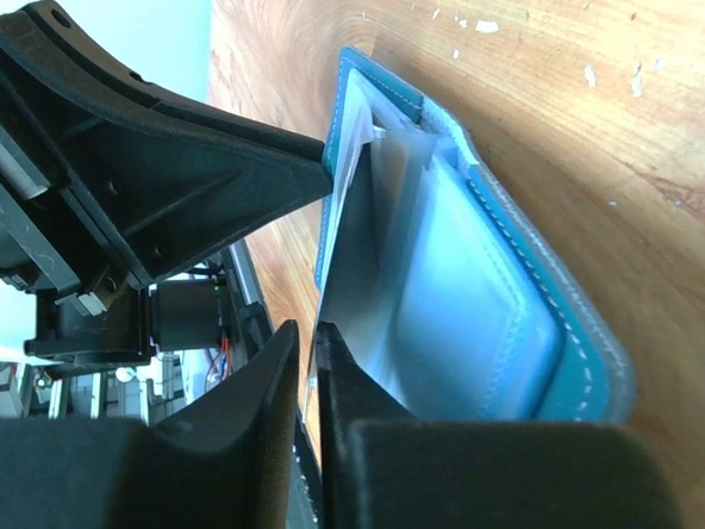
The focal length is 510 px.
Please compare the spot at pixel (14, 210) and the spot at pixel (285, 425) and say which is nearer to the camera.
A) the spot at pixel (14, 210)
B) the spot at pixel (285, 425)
B)

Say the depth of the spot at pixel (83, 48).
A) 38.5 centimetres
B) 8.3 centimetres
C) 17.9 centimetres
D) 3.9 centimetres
C)

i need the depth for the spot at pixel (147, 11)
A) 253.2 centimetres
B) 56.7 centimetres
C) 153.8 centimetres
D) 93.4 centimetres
B)

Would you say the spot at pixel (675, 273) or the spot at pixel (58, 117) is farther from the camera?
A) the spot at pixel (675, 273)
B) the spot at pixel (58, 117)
B)

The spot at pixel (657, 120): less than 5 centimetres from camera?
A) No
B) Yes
A)

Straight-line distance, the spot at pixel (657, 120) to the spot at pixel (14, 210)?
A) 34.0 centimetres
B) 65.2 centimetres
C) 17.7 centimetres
C)

